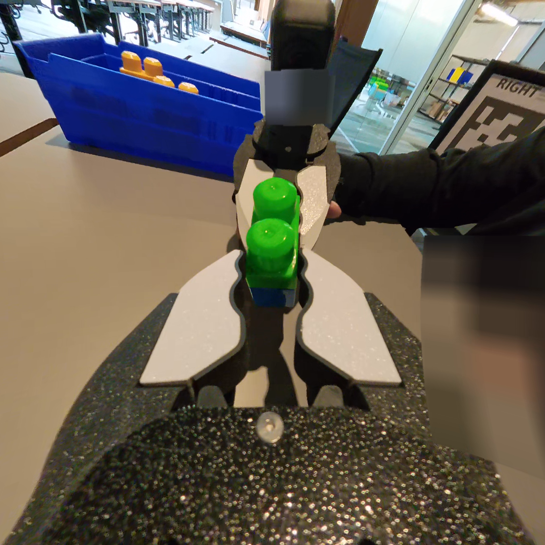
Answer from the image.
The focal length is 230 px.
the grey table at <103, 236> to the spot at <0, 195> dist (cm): 11.5
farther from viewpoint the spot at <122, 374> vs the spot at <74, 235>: spot at <74, 235>
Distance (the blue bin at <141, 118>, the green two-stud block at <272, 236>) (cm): 32.0
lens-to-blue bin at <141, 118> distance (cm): 30.8
